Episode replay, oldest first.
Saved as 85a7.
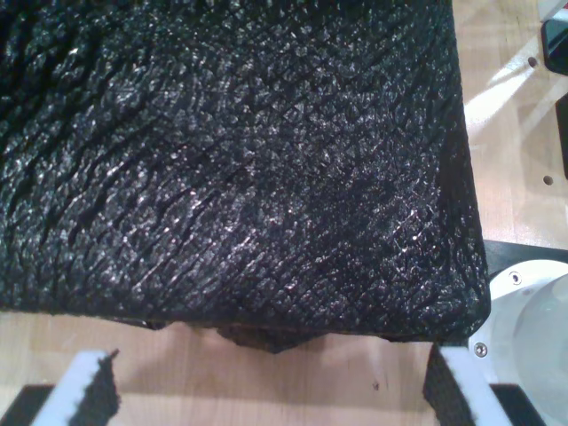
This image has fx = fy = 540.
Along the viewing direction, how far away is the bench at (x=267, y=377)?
roughly 0.315 m
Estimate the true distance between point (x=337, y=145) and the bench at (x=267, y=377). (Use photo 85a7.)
roughly 0.142 m
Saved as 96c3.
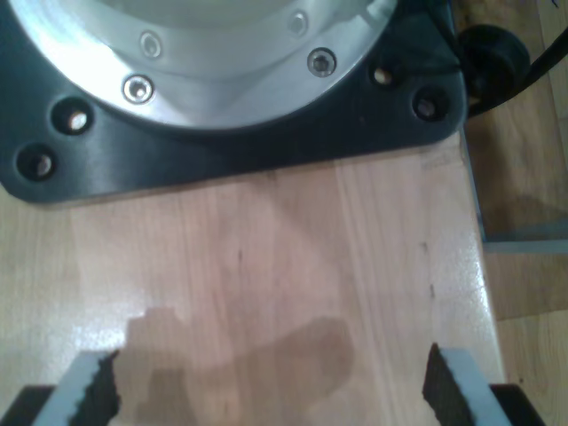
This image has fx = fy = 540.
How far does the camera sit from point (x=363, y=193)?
roughly 0.175 m
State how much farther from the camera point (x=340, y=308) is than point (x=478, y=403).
roughly 0.069 m
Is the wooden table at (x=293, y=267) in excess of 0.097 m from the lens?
yep
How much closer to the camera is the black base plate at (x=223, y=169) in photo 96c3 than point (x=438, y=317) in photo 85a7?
0.092 m
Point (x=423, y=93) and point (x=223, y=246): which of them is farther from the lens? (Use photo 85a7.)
point (x=423, y=93)
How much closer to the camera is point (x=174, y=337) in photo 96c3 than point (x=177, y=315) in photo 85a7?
0.056 m
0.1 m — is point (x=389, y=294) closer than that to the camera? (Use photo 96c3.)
nope
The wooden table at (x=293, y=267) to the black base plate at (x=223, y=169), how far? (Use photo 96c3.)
roughly 0.040 m
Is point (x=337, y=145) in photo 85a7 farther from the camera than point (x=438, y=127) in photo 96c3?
yep
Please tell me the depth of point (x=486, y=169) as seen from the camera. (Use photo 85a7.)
roughly 0.395 m
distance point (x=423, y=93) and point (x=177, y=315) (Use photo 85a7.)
roughly 0.173 m
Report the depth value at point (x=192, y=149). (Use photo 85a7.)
roughly 0.246 m
